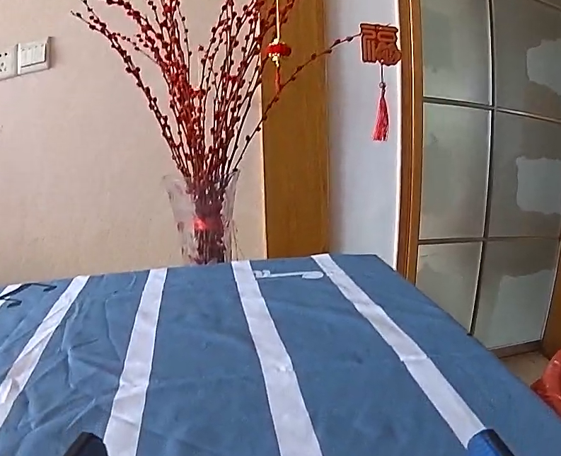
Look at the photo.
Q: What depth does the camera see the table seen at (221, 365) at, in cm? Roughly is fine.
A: 38
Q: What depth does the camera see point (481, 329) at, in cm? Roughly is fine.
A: 165
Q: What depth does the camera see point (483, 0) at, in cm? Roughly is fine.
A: 133
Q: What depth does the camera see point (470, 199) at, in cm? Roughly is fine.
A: 150
